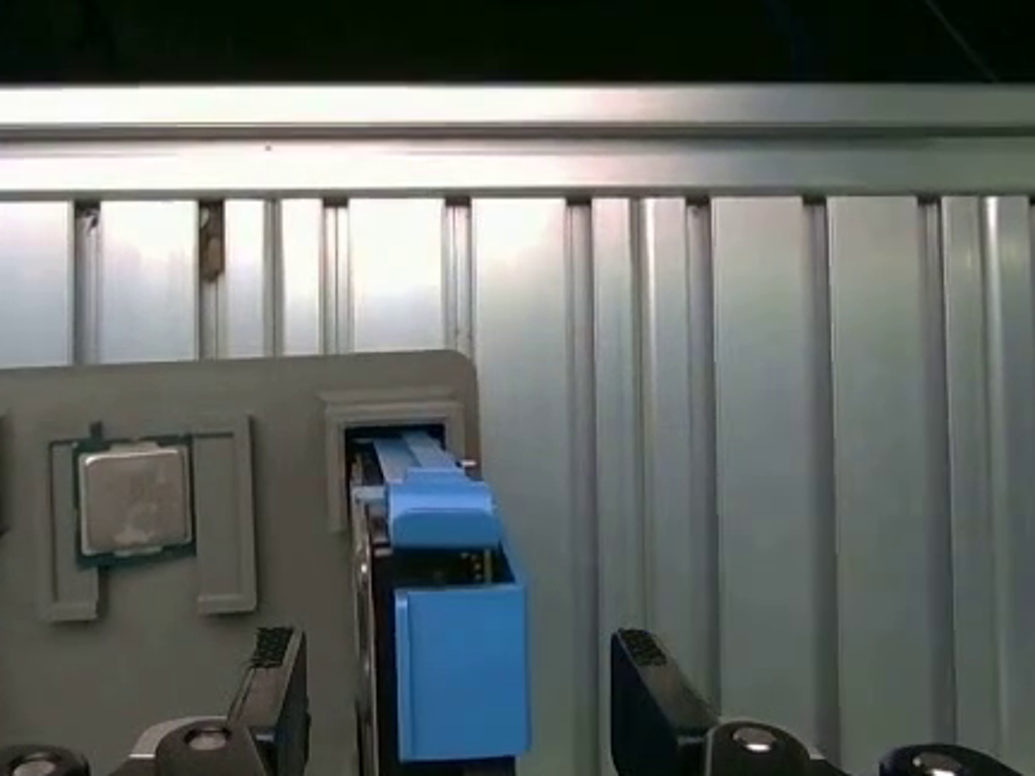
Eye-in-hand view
Input: Which way should I slide the crop box to centre the processor chip at 132,487, left or right?
Output: left
Input: Which side of the photo is the processor chip at 132,487 on, right or left?
Output: left
